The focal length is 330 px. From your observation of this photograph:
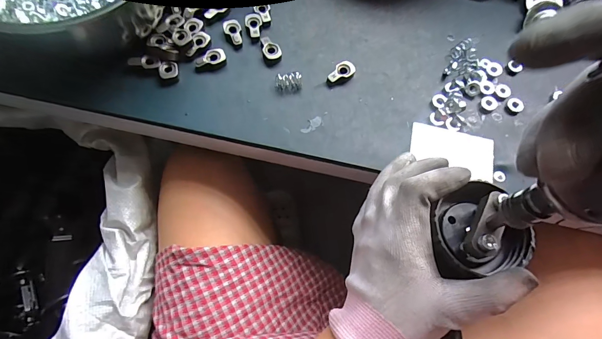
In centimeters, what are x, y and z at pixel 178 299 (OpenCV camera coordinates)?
(-12.1, 12.8, 32.8)

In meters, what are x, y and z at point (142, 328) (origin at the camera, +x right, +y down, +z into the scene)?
(-0.164, 0.165, 0.343)

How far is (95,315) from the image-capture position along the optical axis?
0.314 m

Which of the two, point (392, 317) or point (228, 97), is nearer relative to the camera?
point (392, 317)

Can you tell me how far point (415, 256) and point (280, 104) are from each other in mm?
182

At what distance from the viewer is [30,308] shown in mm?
396

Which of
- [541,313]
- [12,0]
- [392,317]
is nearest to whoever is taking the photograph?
[392,317]

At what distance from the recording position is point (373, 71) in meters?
0.333

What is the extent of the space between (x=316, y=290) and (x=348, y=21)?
1.012 feet

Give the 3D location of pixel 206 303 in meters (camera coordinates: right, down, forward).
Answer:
(-0.092, 0.131, 0.324)

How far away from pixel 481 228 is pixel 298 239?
2.065 feet

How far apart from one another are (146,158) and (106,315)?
163mm

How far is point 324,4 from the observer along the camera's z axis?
1.174 ft

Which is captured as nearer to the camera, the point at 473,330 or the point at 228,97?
the point at 228,97

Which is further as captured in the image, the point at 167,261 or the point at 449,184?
the point at 167,261

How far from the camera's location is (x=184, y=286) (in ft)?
1.073

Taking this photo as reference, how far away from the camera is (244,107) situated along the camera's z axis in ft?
1.028

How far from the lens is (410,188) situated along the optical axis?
0.219 metres

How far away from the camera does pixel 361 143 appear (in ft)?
1.004

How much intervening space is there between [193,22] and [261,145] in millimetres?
147

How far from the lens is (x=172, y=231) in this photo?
0.346 m

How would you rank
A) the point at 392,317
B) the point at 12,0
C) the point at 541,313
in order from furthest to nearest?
the point at 541,313
the point at 12,0
the point at 392,317

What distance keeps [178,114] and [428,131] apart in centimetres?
23.1
